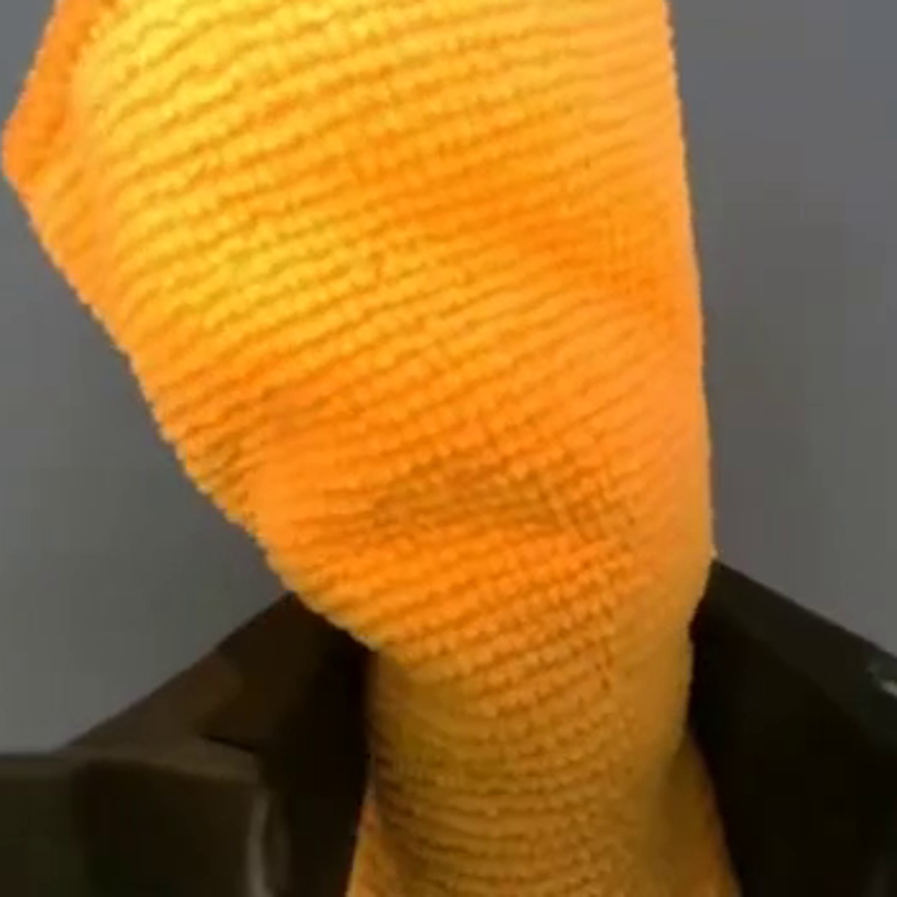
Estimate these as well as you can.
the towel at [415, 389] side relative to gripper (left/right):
left
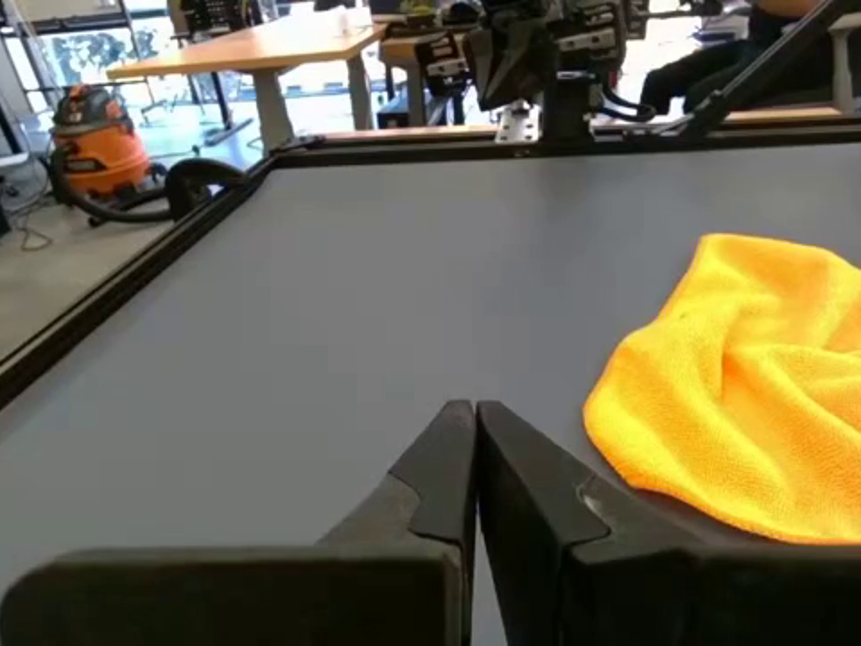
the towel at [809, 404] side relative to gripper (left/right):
right
